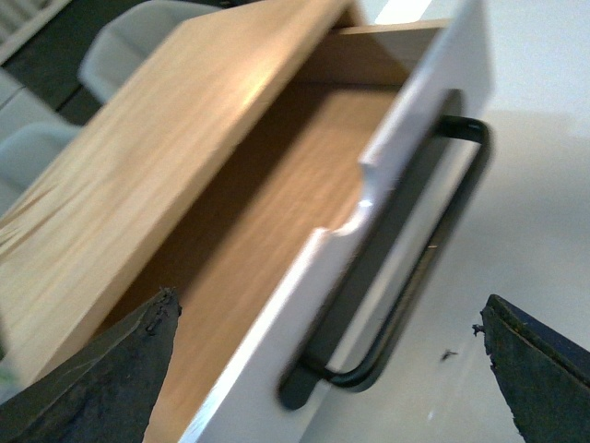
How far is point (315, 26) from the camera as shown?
273mm

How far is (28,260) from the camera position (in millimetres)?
295

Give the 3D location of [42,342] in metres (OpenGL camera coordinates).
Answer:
(-0.148, -0.069, -0.215)

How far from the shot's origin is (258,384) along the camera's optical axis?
0.16 metres

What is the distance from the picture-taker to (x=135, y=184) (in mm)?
271

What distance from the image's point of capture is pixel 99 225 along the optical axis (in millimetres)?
263

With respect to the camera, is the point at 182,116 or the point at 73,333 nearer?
the point at 73,333

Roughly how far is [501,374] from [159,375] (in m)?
0.09

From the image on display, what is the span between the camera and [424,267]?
0.18m

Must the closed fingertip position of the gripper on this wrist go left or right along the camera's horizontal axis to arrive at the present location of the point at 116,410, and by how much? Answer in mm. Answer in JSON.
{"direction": "left", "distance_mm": 45}

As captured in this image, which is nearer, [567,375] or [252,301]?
[567,375]

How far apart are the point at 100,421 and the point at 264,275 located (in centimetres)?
19.7

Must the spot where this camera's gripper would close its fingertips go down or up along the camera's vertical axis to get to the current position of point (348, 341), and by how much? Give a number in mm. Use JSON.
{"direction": "down", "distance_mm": 37}

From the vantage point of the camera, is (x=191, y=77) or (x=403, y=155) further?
(x=191, y=77)

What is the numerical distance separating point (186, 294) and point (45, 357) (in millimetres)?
102

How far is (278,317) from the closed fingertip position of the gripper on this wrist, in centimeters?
6.1

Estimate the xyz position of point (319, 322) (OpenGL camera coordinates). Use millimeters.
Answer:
(12, -46, -175)

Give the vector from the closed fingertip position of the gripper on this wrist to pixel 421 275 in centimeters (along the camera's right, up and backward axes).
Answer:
(5.1, -0.2, -7.2)

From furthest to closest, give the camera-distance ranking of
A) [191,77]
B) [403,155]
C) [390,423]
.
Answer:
1. [191,77]
2. [390,423]
3. [403,155]

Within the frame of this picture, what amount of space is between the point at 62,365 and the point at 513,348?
0.10m

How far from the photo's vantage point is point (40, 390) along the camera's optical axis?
6.4 centimetres

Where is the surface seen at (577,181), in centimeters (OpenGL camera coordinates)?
(25.9, 4.1, -33.4)

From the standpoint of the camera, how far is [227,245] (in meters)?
0.30

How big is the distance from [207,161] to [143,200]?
5.4cm

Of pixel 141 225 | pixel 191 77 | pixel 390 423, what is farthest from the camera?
pixel 191 77

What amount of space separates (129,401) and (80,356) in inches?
0.56

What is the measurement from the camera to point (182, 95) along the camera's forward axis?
330 millimetres
